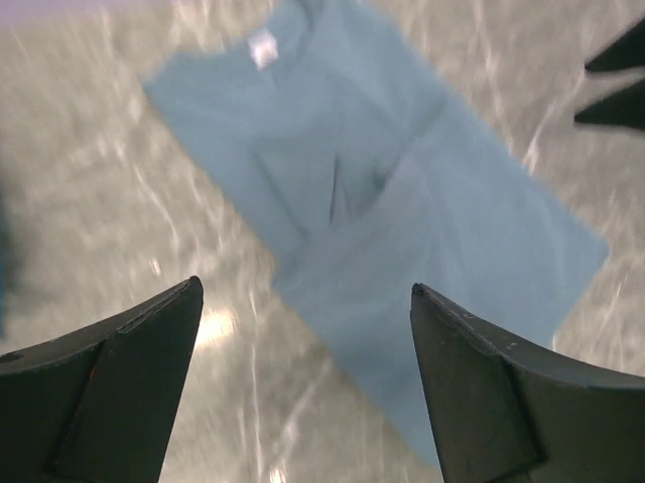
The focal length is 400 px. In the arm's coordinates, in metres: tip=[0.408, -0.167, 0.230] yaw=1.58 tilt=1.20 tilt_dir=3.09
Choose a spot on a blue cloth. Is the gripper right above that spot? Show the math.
Blue cloth: at (361, 170)
Spot straight below the gripper: (277, 336)
Offset right in the picture ≈ 0.077 m
Offset up in the picture ≈ 0.164 m
Picture right, in the arm's axes = (cos(yaw), sin(yaw)) = (cos(1.58), sin(1.58)) = (-0.009, 1.000)
Picture up, in the arm's axes = (-sin(yaw), cos(yaw)) = (-1.000, -0.009)
Move = offset right · picture right + offset up · picture up = 0.077 · (-0.009, 1.000) + 0.164 · (-1.000, -0.009) = (-0.165, 0.076) m
New position = tip + move = (0.408, -0.167) + (-0.165, 0.076) = (0.243, -0.091) m
Distance to move = √((-0.165)² + 0.076²) = 0.182 m
Lined up (within 0.02 m)? 0.182 ≥ 0.02, so no
